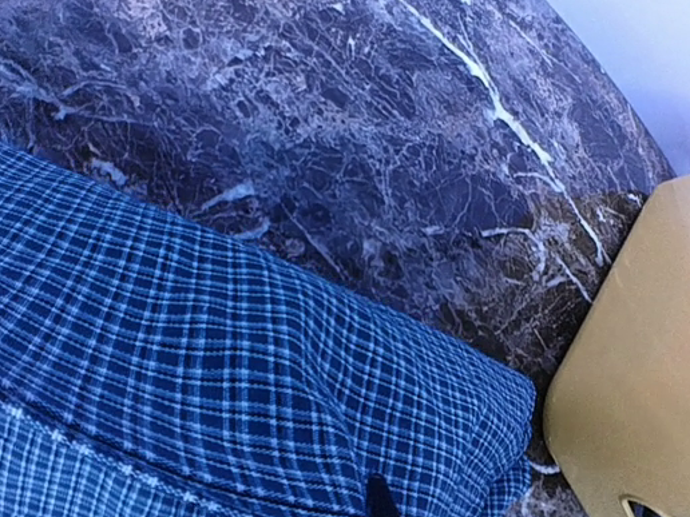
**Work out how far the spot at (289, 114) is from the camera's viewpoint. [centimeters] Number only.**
19.1

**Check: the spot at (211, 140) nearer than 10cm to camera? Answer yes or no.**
No

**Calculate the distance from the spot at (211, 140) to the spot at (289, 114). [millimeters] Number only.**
37

